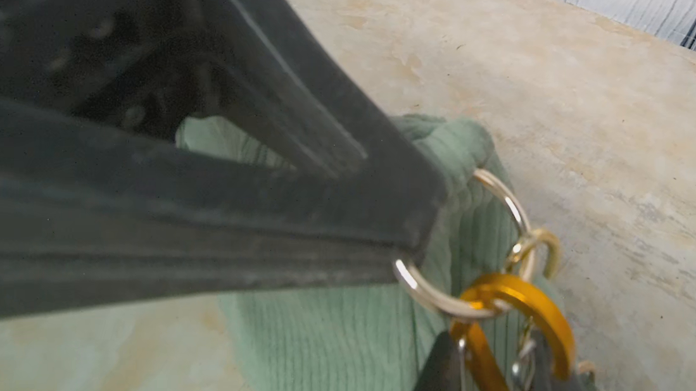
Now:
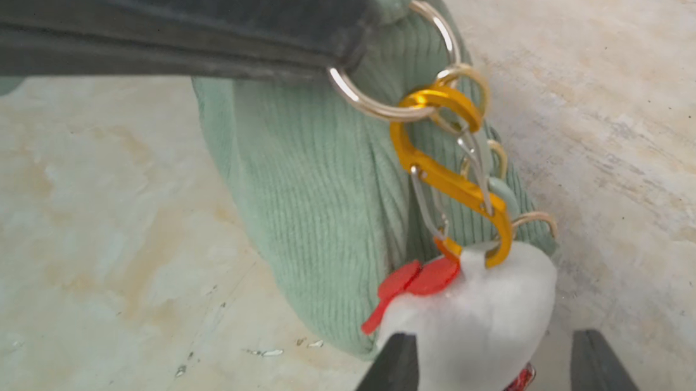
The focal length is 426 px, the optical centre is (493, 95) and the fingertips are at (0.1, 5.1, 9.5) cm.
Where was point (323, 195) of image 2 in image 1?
[345, 355]
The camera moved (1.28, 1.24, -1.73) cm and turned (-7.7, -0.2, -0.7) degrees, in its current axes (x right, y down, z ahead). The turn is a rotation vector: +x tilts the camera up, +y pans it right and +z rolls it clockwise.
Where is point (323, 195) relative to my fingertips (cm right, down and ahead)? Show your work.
Match in image 1: (345, 355)
Lens distortion: small, but non-square pixels can throw off triangulation
Estimated depth ≈ 13.1 cm
Right of the camera ≈ -5.2 cm
Down from the camera ≈ 2.9 cm
Offset = (right, down, depth) − fingertips = (-5.2, 2.9, 13.1) − (0.1, 5.1, 9.5) = (-5.3, -2.2, 3.6) cm
Would closing now pinch that exact spot? no
